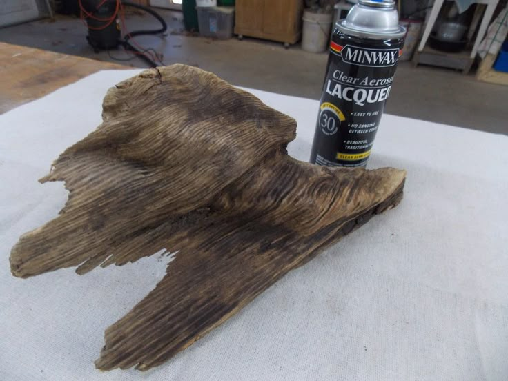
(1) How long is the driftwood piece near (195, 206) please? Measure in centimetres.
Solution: about 35.2 centimetres
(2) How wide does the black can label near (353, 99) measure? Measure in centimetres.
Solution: about 6.4 centimetres
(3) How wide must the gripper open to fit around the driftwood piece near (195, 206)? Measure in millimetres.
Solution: about 232 millimetres
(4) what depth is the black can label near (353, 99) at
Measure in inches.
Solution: about 19.4 inches
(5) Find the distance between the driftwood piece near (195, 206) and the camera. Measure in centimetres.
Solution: about 44.7 centimetres
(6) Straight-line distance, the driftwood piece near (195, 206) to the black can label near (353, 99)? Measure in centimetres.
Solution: about 19.1 centimetres
